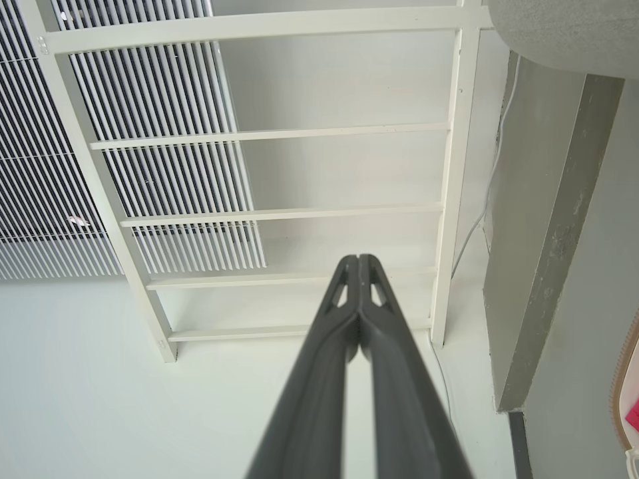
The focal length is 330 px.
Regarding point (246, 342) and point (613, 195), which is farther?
point (246, 342)

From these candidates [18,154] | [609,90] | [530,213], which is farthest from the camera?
[18,154]

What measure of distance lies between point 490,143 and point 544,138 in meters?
0.266

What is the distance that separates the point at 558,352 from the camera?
730 mm

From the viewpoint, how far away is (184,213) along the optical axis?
0.910 metres

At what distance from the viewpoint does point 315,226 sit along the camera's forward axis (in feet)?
3.589

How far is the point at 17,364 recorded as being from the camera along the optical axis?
1.157 meters

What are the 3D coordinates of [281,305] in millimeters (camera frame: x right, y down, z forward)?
(-119, 214, 1078)

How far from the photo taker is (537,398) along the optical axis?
83.0 centimetres

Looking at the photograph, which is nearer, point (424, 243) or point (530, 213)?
point (530, 213)

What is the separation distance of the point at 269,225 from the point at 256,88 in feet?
1.375

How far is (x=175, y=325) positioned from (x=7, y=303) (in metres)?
0.684

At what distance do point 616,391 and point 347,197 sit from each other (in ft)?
2.647

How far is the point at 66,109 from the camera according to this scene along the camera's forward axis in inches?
29.11

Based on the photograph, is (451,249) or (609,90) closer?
(609,90)

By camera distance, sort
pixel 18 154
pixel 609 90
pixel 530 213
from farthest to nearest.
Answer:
pixel 18 154 → pixel 530 213 → pixel 609 90

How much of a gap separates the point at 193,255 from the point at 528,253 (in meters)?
0.906

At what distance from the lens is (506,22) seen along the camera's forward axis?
29.8 cm

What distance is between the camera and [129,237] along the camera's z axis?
912 millimetres

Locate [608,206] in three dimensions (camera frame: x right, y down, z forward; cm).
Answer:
(54.0, -6.2, 55.1)

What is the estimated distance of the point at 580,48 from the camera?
8.94 inches

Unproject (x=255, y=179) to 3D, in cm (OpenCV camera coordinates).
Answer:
(-19.6, -18.7, 104.3)

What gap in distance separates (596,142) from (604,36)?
1.549 feet
